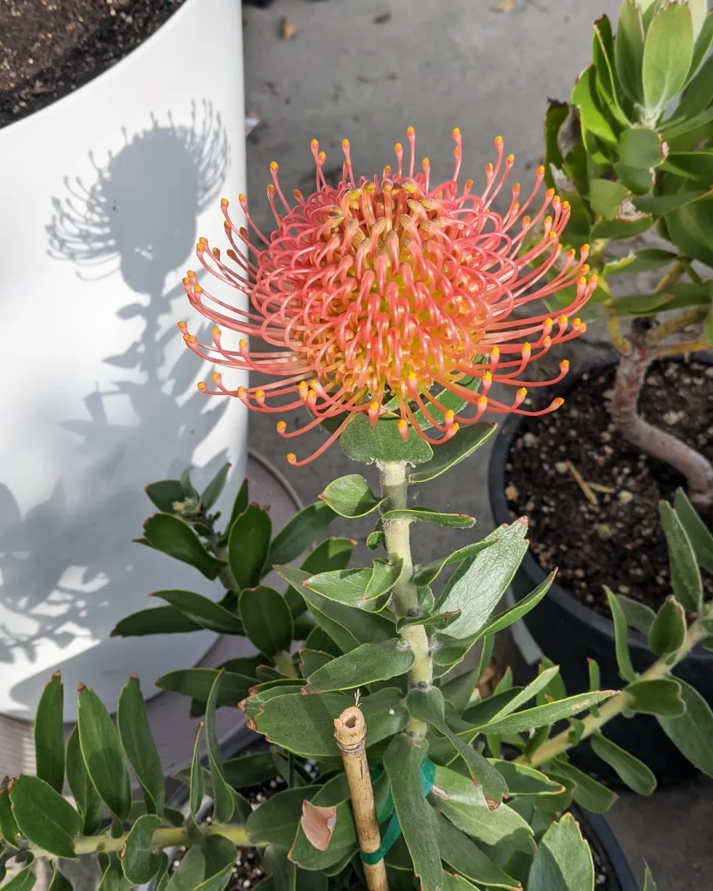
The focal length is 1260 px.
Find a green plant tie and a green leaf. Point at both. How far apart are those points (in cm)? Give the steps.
Green plant tie: at (394, 820), depth ≈ 42.7 cm
Green leaf: at (320, 715), depth ≈ 39.2 cm
Gap across the image ≈ 4.9 cm
Depth gap = 42.7 - 39.2 = 3.5 cm
Straight-line distance = √(gap across the image² + depth gap²) = √(4.9² + 3.5²) = 6.0 cm
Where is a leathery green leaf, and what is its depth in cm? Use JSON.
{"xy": [140, 744], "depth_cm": 45.3}
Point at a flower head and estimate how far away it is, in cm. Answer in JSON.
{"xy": [391, 295], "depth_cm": 34.8}
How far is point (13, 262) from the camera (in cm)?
43.0
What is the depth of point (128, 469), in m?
0.542
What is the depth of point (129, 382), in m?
0.503
